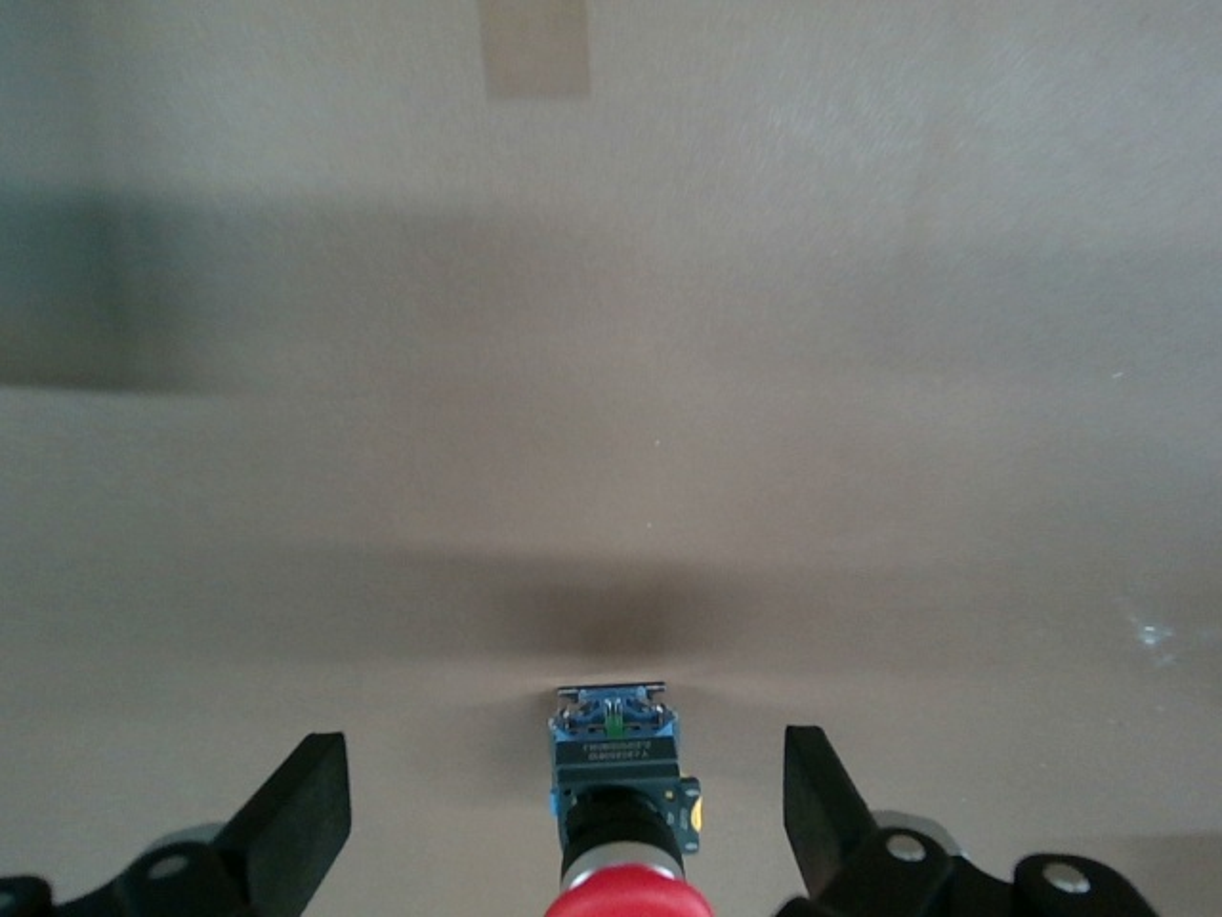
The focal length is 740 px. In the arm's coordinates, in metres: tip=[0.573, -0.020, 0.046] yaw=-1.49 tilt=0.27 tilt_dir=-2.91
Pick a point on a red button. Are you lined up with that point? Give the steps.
Red button: pixel (617, 776)
Where the gripper would land: (573, 614)
Offset right in the picture ≈ 0.011 m
Offset up in the picture ≈ -0.026 m
Picture right, in the arm's axes = (cos(yaw), sin(yaw)) = (cos(-1.49), sin(-1.49)) = (0.081, -0.997)
Picture up, in the arm's axes = (-sin(yaw), cos(yaw)) = (0.997, 0.081)
Move = offset right × picture right + offset up × picture up = 0.011 × (0.081, -0.997) + (-0.026) × (0.997, 0.081) = (-0.025, -0.013) m
New position = tip + move = (0.573, -0.020) + (-0.025, -0.013) = (0.548, -0.033) m
Distance to move = √((-0.025)² + (-0.013)²) = 0.028 m
Lined up (within 0.02 m)? 0.028 ≥ 0.02, so no
